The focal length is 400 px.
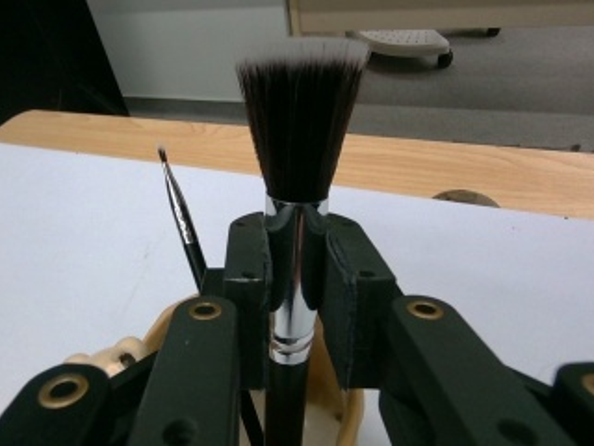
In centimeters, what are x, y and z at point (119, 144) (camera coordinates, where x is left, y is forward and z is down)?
(19.0, 41.5, -8.5)

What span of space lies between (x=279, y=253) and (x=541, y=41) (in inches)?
81.16

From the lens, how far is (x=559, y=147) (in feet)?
4.164

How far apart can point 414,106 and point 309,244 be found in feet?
5.052

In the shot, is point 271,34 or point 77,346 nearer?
point 77,346

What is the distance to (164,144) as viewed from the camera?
0.404m

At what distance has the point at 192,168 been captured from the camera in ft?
1.113

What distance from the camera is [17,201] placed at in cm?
33.2

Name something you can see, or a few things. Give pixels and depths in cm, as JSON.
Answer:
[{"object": "makeup brush", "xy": [297, 140], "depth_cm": 8.0}]

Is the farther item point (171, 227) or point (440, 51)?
point (440, 51)

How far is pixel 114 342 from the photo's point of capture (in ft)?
0.734

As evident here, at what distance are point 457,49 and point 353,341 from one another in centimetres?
198.2

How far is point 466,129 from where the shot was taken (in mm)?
1380

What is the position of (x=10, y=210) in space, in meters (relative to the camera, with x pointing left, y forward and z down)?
(0.247, 0.324, -0.010)

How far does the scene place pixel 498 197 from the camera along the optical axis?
30.2cm

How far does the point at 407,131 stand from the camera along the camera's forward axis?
4.612 ft

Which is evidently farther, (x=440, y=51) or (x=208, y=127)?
(x=440, y=51)

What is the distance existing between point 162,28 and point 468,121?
1105 mm
